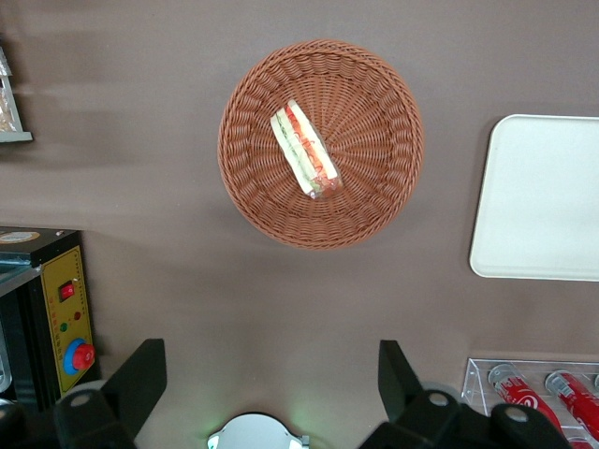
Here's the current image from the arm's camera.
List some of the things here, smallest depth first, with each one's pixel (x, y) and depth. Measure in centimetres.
1. wrapped sandwich: [300, 143]; 48.5 cm
2. black yellow machine: [47, 349]; 54.1 cm
3. round wicker basket: [368, 119]; 54.2 cm
4. white rectangular tray: [538, 216]; 59.2 cm
5. red soda can: [577, 398]; 61.1 cm
6. red soda can: [506, 380]; 64.8 cm
7. clear plastic bin: [477, 392]; 68.9 cm

